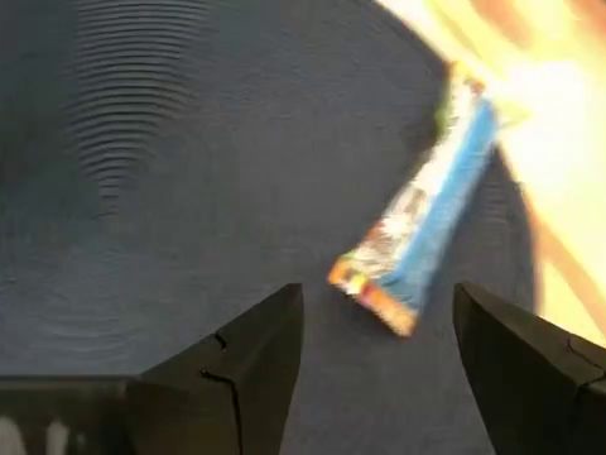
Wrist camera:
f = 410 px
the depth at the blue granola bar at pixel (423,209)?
Roughly 16.8 cm.
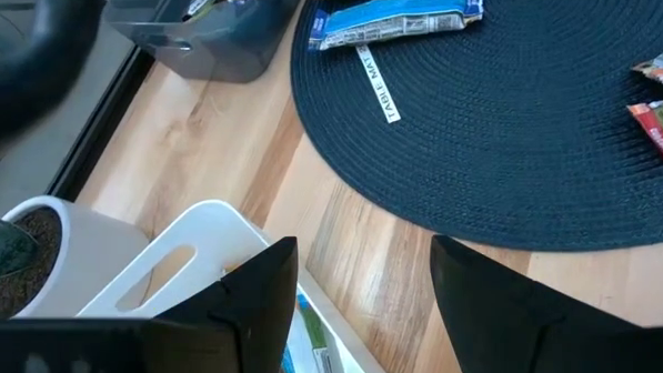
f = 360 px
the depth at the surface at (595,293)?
Roughly 18.7 cm.
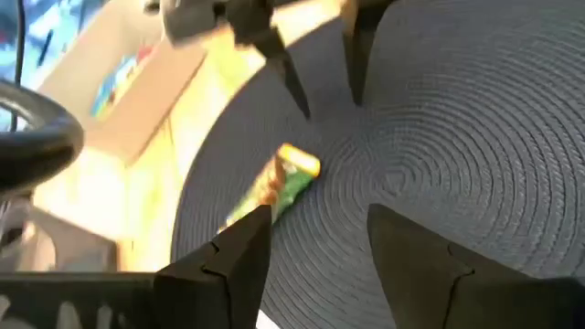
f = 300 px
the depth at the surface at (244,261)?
Roughly 7.1 cm.
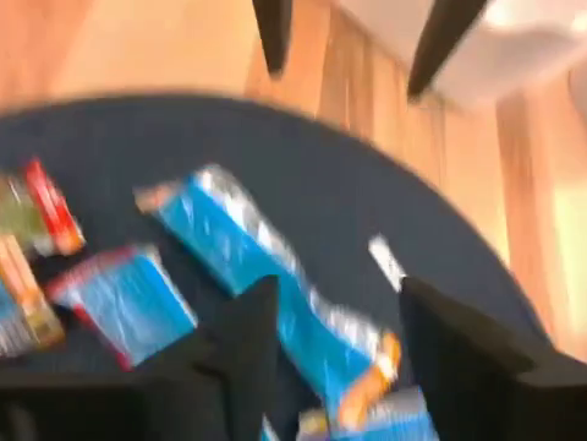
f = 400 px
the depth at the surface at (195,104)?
Roughly 20.6 cm.
